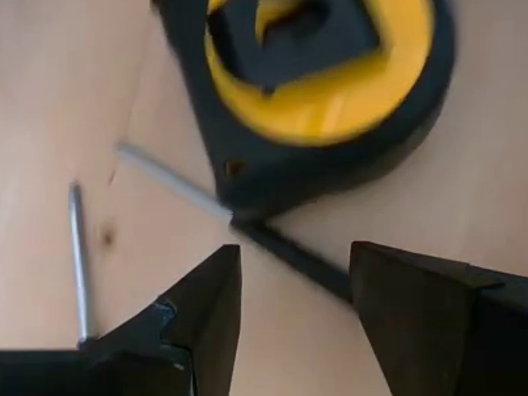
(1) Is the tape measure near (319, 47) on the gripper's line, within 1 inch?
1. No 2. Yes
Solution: 1
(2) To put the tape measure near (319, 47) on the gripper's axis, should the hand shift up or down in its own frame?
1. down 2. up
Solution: 2
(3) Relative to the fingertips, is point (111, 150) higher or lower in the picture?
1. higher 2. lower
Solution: 1
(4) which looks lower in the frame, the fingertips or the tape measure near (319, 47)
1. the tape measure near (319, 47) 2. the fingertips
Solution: 2
